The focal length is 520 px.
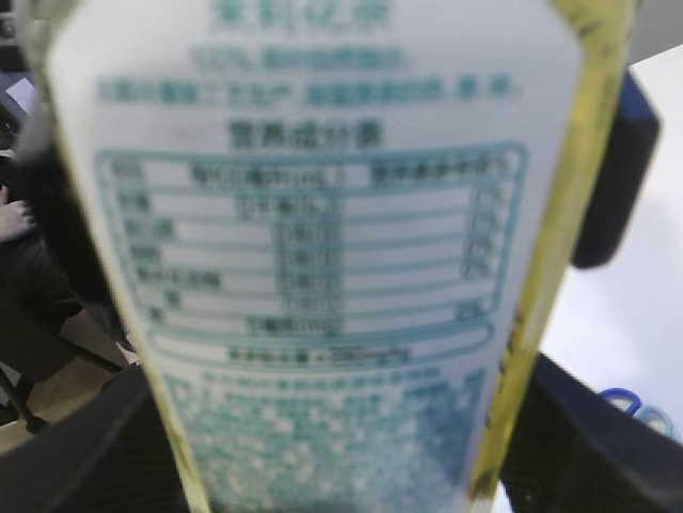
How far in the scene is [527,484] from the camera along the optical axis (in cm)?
9.7

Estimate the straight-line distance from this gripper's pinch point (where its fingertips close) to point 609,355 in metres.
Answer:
0.362

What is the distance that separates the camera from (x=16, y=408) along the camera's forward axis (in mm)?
1917

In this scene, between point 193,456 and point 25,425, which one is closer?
point 193,456

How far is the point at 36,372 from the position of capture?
1714 mm

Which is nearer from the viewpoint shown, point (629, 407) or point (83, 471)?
point (83, 471)

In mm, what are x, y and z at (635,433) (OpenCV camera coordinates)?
(43, 29, 77)

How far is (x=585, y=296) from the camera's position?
46.0cm

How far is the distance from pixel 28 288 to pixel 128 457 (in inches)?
67.27

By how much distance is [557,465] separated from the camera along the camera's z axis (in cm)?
8.5

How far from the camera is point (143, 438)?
89 mm

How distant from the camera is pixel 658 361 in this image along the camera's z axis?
390mm

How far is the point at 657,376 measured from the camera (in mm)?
381

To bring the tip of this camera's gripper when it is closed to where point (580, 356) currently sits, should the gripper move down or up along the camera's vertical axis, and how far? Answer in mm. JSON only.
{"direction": "down", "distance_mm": 70}

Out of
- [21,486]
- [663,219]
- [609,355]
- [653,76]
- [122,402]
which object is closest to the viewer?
[21,486]

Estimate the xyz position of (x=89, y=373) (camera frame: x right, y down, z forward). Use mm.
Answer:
(-958, 514, 1985)

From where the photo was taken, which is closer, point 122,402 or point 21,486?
point 21,486

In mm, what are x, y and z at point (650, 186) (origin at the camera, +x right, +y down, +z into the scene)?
(305, -50, 525)

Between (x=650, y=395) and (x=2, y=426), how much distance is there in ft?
7.506

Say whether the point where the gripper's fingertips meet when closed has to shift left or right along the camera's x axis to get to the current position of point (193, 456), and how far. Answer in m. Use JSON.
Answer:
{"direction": "left", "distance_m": 0.021}

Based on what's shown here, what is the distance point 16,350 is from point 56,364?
14.9 centimetres

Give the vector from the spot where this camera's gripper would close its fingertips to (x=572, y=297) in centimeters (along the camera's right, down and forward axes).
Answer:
(20.3, 2.8, 34.4)

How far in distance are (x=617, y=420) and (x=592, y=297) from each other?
0.414m

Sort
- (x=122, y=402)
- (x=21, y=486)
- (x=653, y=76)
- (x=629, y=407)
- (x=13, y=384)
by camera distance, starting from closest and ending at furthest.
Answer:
(x=21, y=486)
(x=122, y=402)
(x=629, y=407)
(x=653, y=76)
(x=13, y=384)

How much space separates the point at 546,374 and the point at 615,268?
16.77 inches

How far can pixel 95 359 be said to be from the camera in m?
1.872
